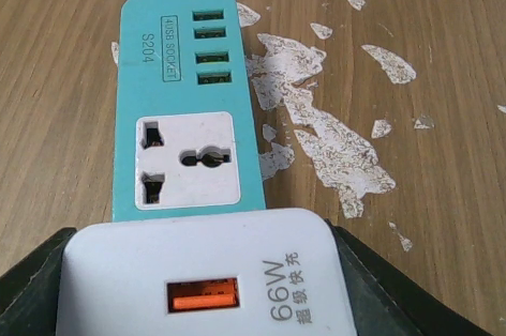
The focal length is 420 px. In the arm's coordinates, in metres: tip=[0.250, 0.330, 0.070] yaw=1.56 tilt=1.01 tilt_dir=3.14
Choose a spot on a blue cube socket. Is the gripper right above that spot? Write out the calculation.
Blue cube socket: pixel (184, 134)
Spot straight below the gripper: (202, 252)
Gap right in the image: about -0.005 m
Gap up in the image: about 0.046 m
Image right, in the arm's axes = (cos(yaw), sin(yaw)) = (cos(1.56), sin(1.56)) = (0.011, 1.000)
Image up, in the arm's axes = (-sin(yaw), cos(yaw)) = (-1.000, 0.011)
Move = gap right * image right + gap up * image up = -0.005 * (0.011, 1.000) + 0.046 * (-1.000, 0.011) = (-0.046, -0.004) m
Goal = tip + move = (0.250, 0.330) + (-0.046, -0.004) = (0.204, 0.326) m
Length of the move = sqrt((-0.046)^2 + (-0.004)^2) = 0.046 m
Lined up (within 0.02 m)? 0.046 >= 0.02, so no
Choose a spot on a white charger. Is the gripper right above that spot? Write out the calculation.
White charger: pixel (239, 286)
Spot straight below the gripper: (202, 252)
Gap right in the image: about 0.007 m
Gap up in the image: about -0.010 m
Image right, in the arm's axes = (cos(yaw), sin(yaw)) = (cos(1.56), sin(1.56)) = (0.011, 1.000)
Image up, in the arm's axes = (-sin(yaw), cos(yaw)) = (-1.000, 0.011)
Move = gap right * image right + gap up * image up = 0.007 * (0.011, 1.000) + (-0.010) * (-1.000, 0.011) = (0.010, 0.007) m
Goal = tip + move = (0.250, 0.330) + (0.010, 0.007) = (0.260, 0.337) m
Length of the move = sqrt(0.010^2 + 0.007^2) = 0.012 m
Lined up (within 0.02 m)? 0.012 < 0.02, so yes
